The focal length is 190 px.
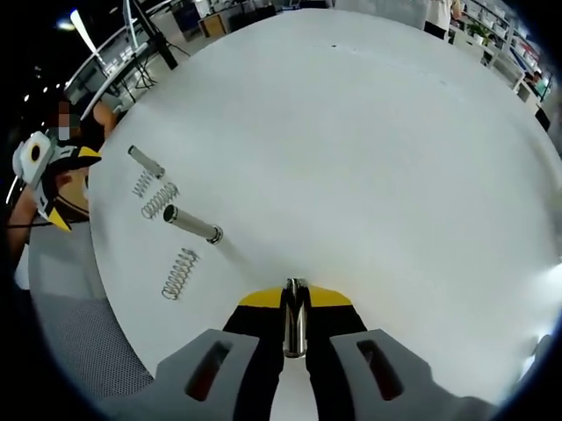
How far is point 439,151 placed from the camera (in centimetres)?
14.4

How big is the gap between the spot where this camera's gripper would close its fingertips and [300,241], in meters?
0.038

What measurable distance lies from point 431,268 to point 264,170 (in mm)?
168

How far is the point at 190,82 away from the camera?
0.293 m

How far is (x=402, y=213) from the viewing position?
5.15 inches

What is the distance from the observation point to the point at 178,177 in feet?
0.608

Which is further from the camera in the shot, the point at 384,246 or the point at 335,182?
the point at 335,182

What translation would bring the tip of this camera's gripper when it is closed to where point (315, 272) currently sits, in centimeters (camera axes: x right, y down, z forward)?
(1.5, -1.5, 0.2)

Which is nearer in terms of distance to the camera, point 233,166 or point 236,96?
point 233,166

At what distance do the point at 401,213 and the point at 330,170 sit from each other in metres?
0.071

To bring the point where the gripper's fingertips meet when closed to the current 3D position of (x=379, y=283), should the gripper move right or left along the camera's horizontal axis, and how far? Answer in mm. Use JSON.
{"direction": "right", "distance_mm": 61}

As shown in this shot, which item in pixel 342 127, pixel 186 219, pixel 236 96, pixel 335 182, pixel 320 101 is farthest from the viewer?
pixel 236 96

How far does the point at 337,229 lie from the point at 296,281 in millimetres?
49

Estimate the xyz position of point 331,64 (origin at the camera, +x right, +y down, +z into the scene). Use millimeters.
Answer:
(66, -226, 227)

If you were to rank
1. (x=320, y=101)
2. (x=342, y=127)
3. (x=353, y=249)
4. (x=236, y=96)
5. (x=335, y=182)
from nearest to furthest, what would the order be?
(x=353, y=249)
(x=335, y=182)
(x=342, y=127)
(x=320, y=101)
(x=236, y=96)

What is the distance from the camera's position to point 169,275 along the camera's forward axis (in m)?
0.143

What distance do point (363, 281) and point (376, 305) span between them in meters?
0.022

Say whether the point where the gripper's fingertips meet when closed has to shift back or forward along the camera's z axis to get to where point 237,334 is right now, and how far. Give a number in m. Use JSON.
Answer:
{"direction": "back", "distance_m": 0.066}

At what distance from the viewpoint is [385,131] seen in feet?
0.533

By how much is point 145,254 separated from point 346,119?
10.44 inches

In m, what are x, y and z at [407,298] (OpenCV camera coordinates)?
(0.088, 0.069, 0.106)

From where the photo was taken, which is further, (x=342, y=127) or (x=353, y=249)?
(x=342, y=127)

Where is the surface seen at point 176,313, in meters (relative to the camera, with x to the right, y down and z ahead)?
(-0.106, 0.100, 0.128)

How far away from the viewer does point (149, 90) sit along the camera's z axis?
0.374 m

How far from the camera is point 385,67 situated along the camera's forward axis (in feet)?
0.697

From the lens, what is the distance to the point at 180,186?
0.180 m

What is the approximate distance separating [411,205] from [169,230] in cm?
22.8
